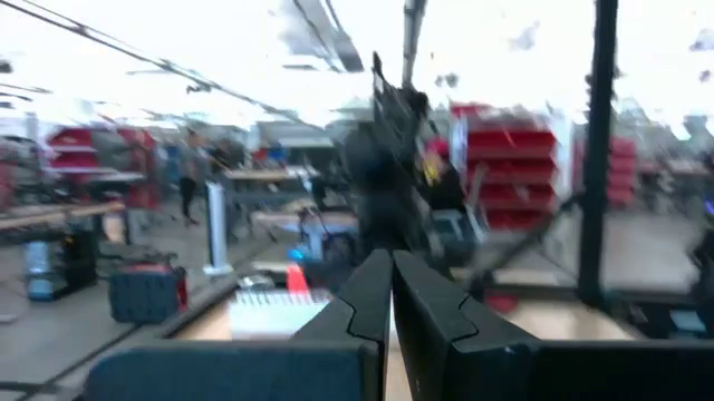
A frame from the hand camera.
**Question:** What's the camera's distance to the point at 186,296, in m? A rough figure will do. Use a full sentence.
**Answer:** The distance between the lens and the point at 186,296 is 2.9 meters.

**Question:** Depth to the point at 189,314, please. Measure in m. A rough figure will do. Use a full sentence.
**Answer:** The distance between the camera and the point at 189,314 comes out to 0.6 meters.

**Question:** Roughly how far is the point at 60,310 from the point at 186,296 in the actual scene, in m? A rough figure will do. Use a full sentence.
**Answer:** Between the point at 60,310 and the point at 186,296, the distance is 1.2 meters.

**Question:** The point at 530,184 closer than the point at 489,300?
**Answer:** Nope.

